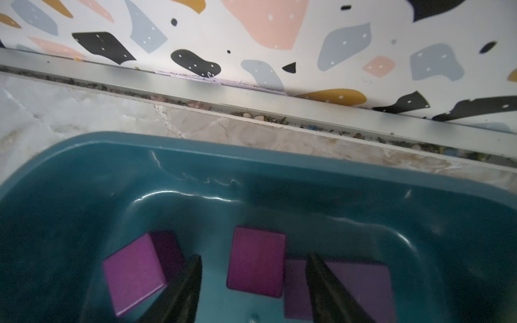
The horizontal offset in the image from the tool tip to the bin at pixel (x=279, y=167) is 0.010m right.
The camera depth at the bin is 0.079m.
The separation between the fingertips and the purple brick measures 0.003m.
